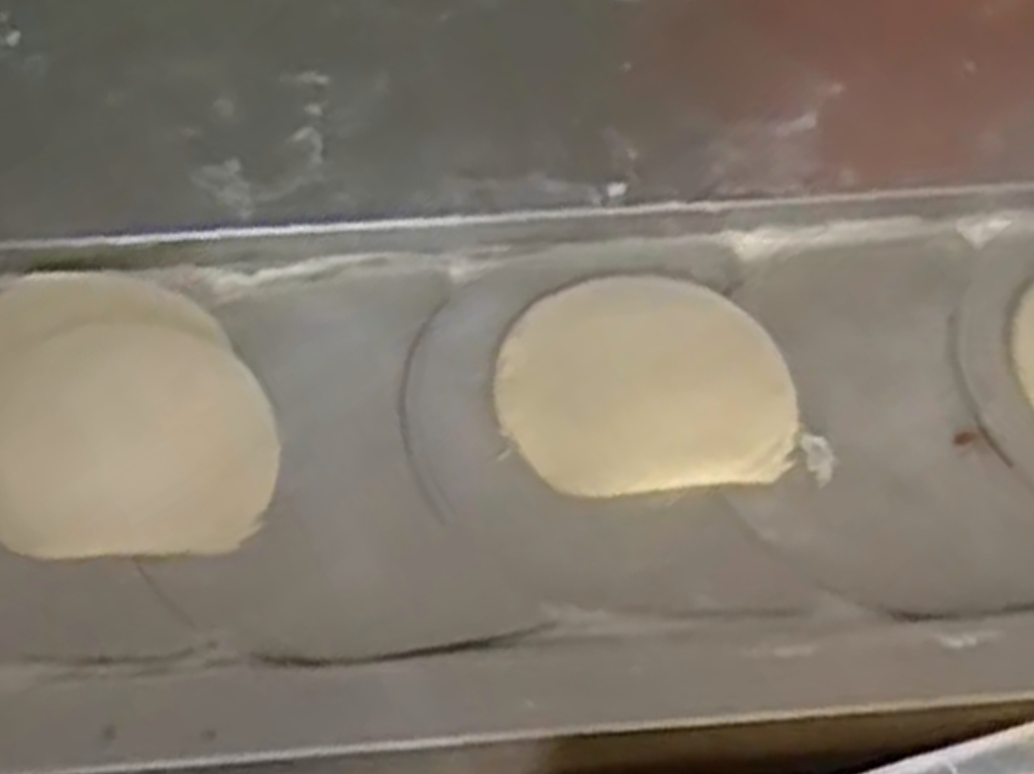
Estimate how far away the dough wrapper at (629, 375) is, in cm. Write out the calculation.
Edge pixels: (492, 388), (796, 388)
Actual size ≈ 10.7 cm
Apparent size = 796 - 492 = 304 px
Focal length ≈ 1400 px
Depth = focal length * actual size / apparent size = 1400 * 10.7 / 304 = 49.3 cm
